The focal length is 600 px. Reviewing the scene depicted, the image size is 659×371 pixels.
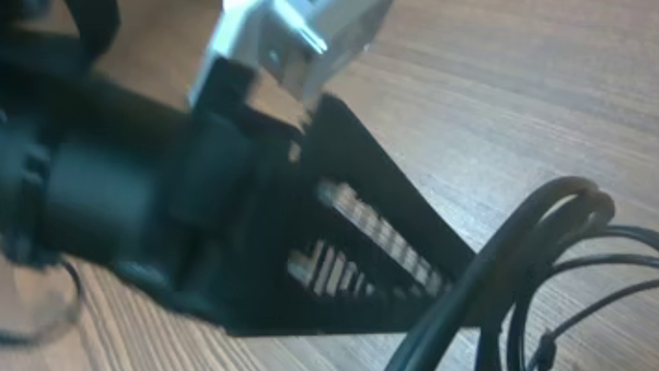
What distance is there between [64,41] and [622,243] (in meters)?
0.290

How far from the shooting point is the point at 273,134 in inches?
6.75

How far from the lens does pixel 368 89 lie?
513 millimetres

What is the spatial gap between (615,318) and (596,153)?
0.362 ft

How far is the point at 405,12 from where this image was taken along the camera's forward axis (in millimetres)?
550

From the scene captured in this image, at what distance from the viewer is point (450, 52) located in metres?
0.488

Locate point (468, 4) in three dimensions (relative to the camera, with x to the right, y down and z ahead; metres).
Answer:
(0.116, -0.149, 0.511)

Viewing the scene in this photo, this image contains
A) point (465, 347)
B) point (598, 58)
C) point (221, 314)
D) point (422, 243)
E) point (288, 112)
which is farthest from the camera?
point (288, 112)

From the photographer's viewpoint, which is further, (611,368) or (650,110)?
(650,110)

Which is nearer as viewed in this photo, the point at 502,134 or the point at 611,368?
the point at 611,368

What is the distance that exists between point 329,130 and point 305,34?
44mm

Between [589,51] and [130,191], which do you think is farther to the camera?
[589,51]

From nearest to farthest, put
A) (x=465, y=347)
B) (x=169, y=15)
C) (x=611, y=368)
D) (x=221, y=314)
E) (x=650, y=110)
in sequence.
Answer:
1. (x=221, y=314)
2. (x=611, y=368)
3. (x=465, y=347)
4. (x=650, y=110)
5. (x=169, y=15)

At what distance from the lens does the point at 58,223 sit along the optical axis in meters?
0.163

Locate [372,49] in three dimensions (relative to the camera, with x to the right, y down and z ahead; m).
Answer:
(0.038, -0.119, 0.543)

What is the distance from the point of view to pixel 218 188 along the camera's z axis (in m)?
0.152

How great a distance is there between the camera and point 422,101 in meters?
0.473

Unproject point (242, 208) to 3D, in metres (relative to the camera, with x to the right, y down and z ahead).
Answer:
(-0.022, 0.006, 0.150)

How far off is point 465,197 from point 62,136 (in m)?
0.287

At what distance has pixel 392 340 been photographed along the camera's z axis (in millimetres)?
365

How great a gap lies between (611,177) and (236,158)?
278mm

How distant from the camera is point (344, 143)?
0.522 ft

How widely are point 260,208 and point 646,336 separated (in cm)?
23.8
